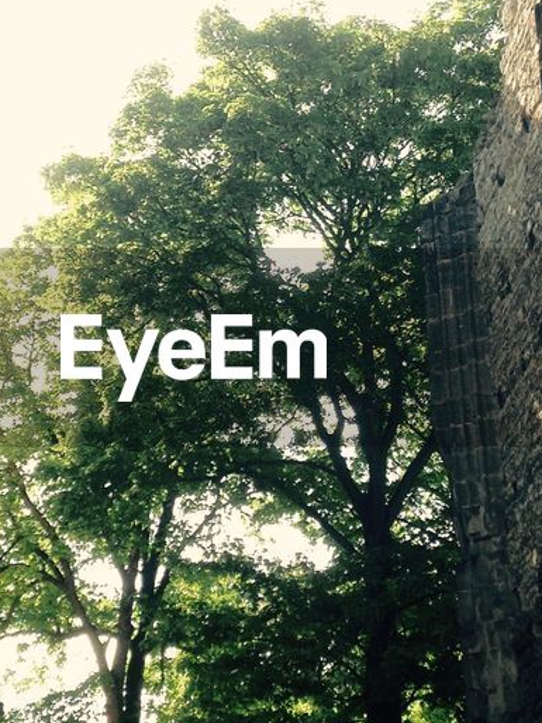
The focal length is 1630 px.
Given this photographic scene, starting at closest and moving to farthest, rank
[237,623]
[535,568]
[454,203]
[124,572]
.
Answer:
[535,568] < [454,203] < [237,623] < [124,572]

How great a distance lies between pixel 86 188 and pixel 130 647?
692 cm

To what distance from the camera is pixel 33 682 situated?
26011 mm

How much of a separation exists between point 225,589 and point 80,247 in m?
5.11

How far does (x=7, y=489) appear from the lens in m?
25.8

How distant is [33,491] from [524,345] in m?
13.3

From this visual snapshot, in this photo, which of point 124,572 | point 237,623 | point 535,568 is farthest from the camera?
point 124,572

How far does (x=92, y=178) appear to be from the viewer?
22965mm

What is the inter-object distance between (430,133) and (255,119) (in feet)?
7.65

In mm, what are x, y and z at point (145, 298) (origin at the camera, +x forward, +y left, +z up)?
(21737, 1673, 845)

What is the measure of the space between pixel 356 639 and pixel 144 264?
578cm

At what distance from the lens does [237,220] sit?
72.3 ft

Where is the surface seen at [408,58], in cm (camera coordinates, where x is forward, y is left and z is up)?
(2207, -185, 408)

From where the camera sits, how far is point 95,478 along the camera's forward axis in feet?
69.3

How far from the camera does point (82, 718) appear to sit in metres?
22.8

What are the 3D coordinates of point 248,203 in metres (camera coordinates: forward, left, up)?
(21.88, 0.30, 2.11)

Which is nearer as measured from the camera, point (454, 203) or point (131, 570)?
point (454, 203)

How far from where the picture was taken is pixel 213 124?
22.4 metres

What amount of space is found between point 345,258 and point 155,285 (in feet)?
8.37

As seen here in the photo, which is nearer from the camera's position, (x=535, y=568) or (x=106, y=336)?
(x=535, y=568)

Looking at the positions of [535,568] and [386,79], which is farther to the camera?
[386,79]

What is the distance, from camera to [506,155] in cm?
1502

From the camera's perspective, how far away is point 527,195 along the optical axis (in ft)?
46.4
